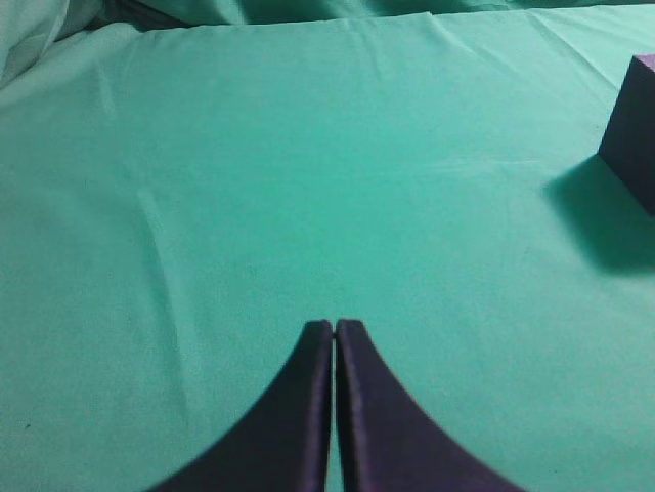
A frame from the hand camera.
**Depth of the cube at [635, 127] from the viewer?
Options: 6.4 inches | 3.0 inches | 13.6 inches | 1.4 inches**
13.6 inches

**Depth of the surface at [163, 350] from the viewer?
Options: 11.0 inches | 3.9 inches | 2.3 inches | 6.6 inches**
11.0 inches

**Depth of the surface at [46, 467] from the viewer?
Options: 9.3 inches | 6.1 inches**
9.3 inches

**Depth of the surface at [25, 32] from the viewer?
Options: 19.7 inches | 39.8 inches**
19.7 inches

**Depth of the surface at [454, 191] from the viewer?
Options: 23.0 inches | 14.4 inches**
14.4 inches

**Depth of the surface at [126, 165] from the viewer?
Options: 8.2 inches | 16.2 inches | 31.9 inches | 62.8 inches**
16.2 inches

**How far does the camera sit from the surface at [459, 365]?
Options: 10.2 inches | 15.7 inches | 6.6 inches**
10.2 inches

